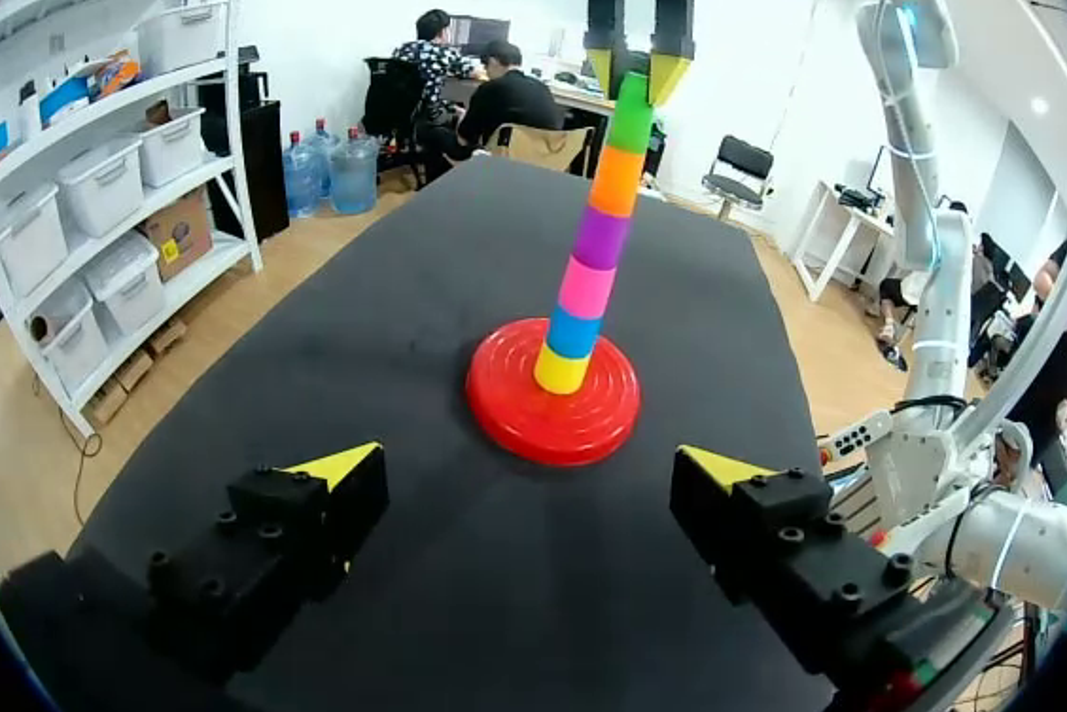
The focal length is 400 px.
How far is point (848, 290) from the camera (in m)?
2.335
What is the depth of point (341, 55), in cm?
192.9
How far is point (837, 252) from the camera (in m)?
1.840
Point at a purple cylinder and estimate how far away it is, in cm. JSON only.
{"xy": [604, 231], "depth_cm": 27.6}
